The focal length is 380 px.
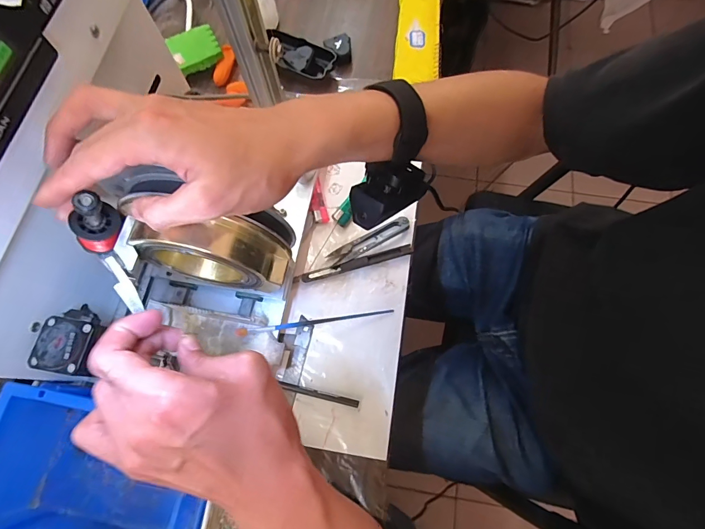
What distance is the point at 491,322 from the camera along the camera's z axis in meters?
0.504

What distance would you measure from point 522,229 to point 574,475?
0.295 meters

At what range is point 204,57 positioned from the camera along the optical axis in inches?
19.74

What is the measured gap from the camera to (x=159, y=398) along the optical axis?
0.186 meters

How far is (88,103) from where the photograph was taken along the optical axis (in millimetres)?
216

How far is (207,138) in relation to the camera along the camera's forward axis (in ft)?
0.649

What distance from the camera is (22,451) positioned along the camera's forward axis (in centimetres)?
34.5

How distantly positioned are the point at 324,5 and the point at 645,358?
1.971ft

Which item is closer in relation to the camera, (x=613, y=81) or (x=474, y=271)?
(x=613, y=81)

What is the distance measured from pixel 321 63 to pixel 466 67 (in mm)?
967

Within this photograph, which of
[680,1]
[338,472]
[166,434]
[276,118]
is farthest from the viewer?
[680,1]

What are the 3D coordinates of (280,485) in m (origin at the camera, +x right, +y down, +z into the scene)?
(-0.039, 0.119, 0.204)

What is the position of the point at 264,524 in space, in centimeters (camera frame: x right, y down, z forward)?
(-4.7, 13.8, 20.0)

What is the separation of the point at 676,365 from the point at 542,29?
60.71 inches

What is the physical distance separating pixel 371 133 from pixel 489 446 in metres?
0.397

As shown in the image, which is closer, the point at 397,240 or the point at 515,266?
the point at 397,240

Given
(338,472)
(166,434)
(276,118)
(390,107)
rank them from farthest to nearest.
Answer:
(338,472), (390,107), (276,118), (166,434)

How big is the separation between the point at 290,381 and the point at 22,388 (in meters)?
0.227

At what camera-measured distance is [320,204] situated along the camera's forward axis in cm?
45.1

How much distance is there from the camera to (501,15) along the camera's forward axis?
4.601ft

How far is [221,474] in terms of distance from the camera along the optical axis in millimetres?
201

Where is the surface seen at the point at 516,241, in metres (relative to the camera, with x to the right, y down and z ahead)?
(0.224, -0.031, 0.514)

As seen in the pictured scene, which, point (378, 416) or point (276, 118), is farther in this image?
point (378, 416)
